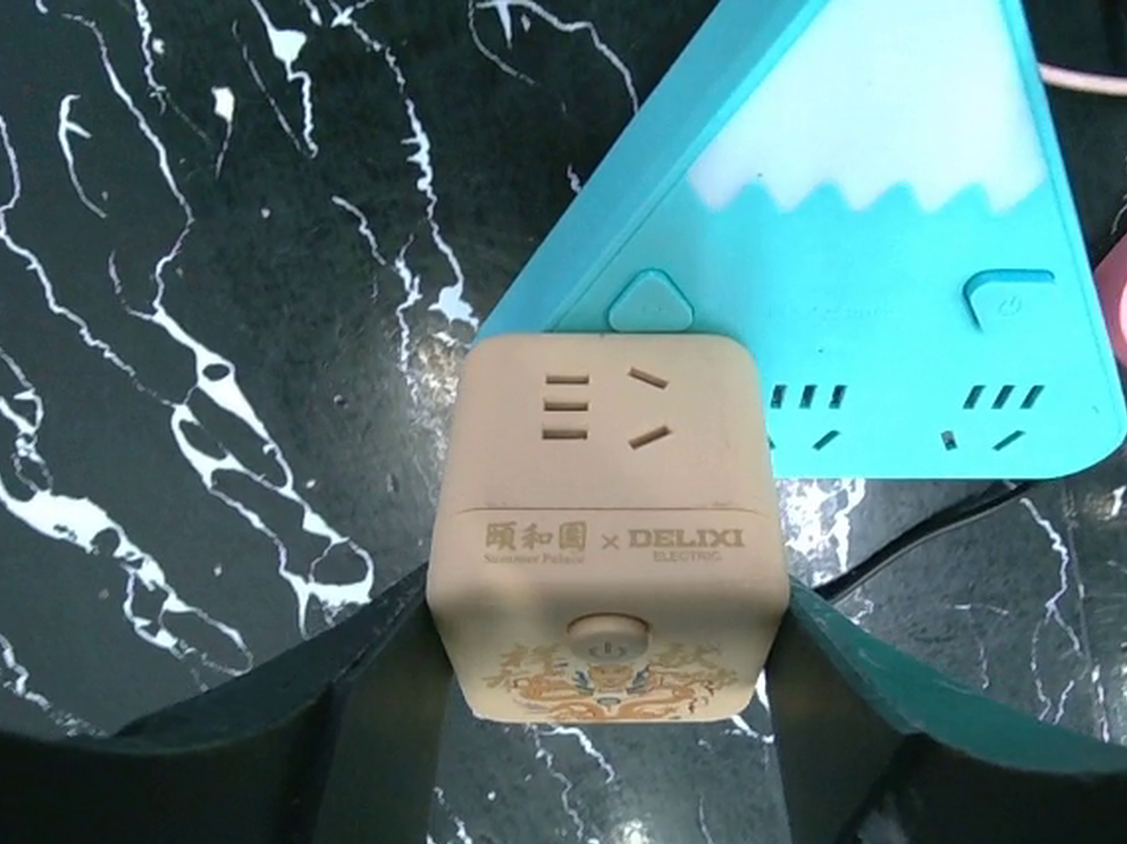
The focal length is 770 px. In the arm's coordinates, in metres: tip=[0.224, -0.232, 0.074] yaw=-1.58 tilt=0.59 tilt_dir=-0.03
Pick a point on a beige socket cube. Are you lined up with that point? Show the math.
Beige socket cube: at (611, 584)
Where the gripper would land: (615, 581)
Gap right in the image ≈ -0.001 m
Gap up in the image ≈ 0.013 m
Image right, in the arm's axes = (cos(yaw), sin(yaw)) = (cos(-1.58), sin(-1.58)) = (-0.009, -1.000)
Image up, in the arm's axes = (-sin(yaw), cos(yaw)) = (1.000, -0.009)
Move = gap right × image right + gap up × image up = -0.001 × (-0.009, -1.000) + 0.013 × (1.000, -0.009) = (0.013, 0.001) m
New position = tip + move = (0.224, -0.232) + (0.013, 0.001) = (0.237, -0.231) m
Length of the move = √(0.013² + 0.001²) = 0.013 m
Lined up (within 0.02 m)? 0.013 < 0.02, so yes
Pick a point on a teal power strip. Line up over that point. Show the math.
Teal power strip: at (835, 192)
Where the gripper would land: (615, 581)
Gap right in the image ≈ 0.036 m
Gap up in the image ≈ 0.070 m
Image right, in the arm's axes = (cos(yaw), sin(yaw)) = (cos(-1.58), sin(-1.58)) = (-0.009, -1.000)
Image up, in the arm's axes = (-sin(yaw), cos(yaw)) = (1.000, -0.009)
Move = gap right × image right + gap up × image up = 0.036 × (-0.009, -1.000) + 0.070 × (1.000, -0.009) = (0.070, -0.037) m
New position = tip + move = (0.224, -0.232) + (0.070, -0.037) = (0.294, -0.269) m
Length of the move = √(0.070² + (-0.037)²) = 0.079 m
Lined up already (within 0.02 m)? 0.079 ≥ 0.02, so no
